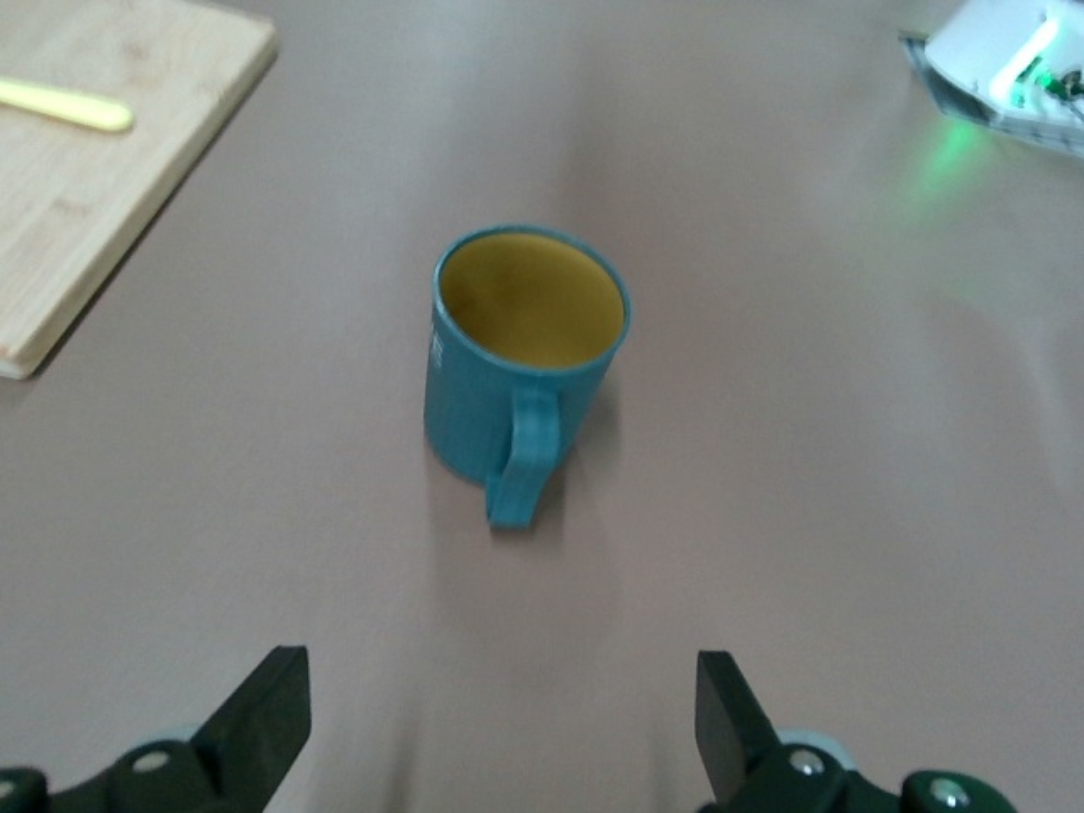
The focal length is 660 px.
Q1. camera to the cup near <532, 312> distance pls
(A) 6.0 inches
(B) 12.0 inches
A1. B

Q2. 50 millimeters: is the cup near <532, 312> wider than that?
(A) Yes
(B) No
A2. A

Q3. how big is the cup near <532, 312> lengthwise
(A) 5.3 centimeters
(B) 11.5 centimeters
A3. B

